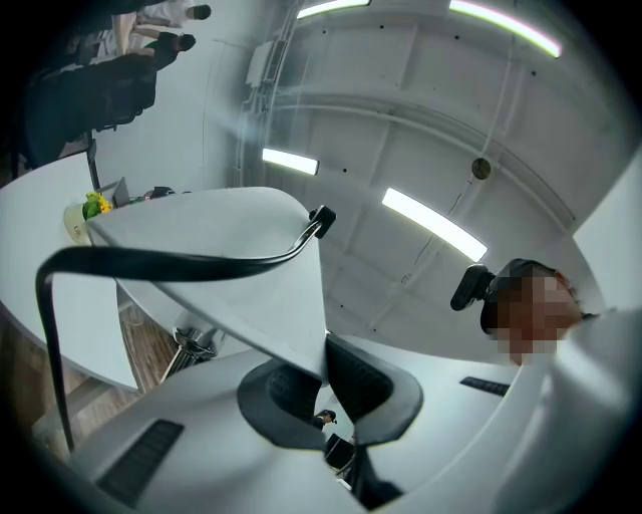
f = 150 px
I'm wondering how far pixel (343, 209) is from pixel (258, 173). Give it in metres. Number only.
2.18
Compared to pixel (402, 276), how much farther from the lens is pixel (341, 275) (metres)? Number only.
0.86
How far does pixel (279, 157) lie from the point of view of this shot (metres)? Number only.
2.08
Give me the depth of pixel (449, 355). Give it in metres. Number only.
2.62
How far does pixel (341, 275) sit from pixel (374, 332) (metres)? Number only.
1.84
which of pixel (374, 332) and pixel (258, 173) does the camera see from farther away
pixel (374, 332)
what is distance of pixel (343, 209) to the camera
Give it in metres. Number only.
2.87
